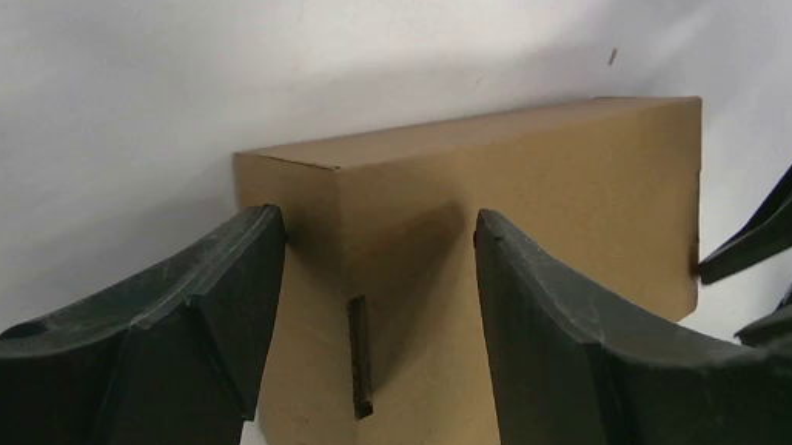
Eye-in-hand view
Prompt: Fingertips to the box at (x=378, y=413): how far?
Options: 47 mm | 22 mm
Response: 47 mm

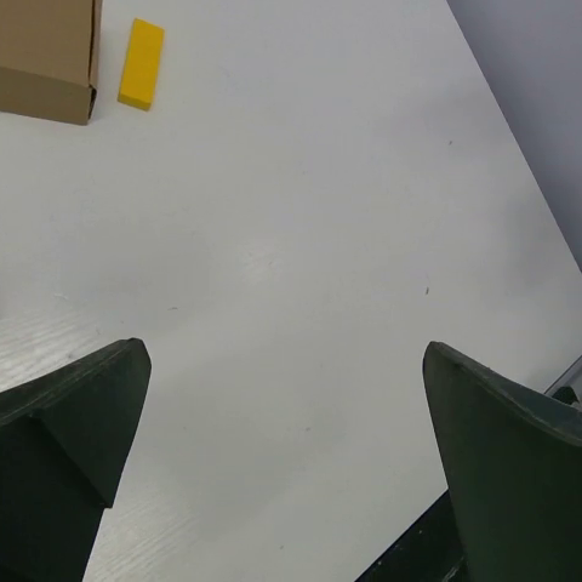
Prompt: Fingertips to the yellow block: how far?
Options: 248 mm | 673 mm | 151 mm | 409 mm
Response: 409 mm

